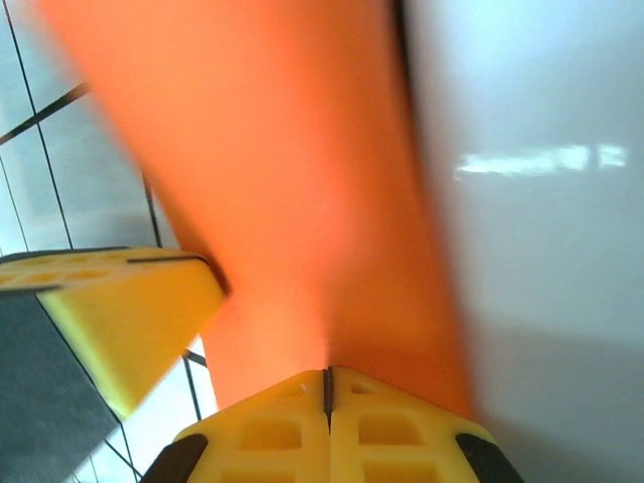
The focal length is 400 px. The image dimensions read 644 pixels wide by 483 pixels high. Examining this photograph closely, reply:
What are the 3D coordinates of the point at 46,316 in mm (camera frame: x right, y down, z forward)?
(-59, 15, 84)

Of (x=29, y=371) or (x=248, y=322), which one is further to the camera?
(x=248, y=322)

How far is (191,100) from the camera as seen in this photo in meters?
0.100

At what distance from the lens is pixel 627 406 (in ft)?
0.182

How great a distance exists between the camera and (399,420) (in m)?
0.070

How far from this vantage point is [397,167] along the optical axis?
66mm

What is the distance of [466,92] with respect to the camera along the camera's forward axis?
59 mm

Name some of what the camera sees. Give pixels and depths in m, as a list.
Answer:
- paper [292,201]: 0.085 m

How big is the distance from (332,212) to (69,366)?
6.7 centimetres

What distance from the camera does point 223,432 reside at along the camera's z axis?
65 mm

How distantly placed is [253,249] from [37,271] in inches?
2.39

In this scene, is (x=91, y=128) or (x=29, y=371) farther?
(x=91, y=128)

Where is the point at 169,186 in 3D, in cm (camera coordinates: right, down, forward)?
(-4.7, -1.8, 12.2)

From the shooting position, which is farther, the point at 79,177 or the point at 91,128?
the point at 79,177

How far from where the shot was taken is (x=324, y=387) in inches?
3.14

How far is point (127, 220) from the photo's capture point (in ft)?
0.494

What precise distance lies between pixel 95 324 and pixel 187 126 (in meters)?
0.054

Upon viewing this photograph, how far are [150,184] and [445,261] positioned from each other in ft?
0.336
